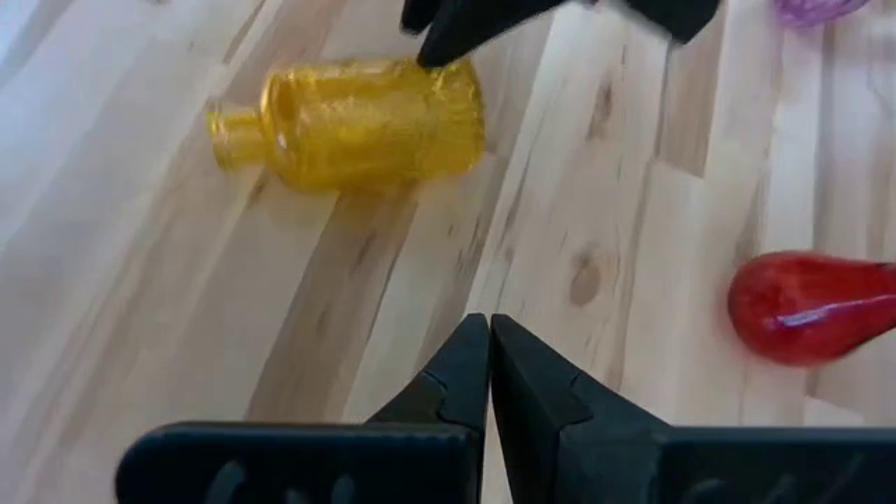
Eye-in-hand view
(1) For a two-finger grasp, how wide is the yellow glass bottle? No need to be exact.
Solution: 60 mm
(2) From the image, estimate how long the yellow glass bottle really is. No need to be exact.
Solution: 130 mm
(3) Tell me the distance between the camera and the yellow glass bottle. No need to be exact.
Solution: 209 mm
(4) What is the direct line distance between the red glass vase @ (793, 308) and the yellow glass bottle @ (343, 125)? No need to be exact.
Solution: 255 mm
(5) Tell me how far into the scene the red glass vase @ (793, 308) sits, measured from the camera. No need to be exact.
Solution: 245 mm
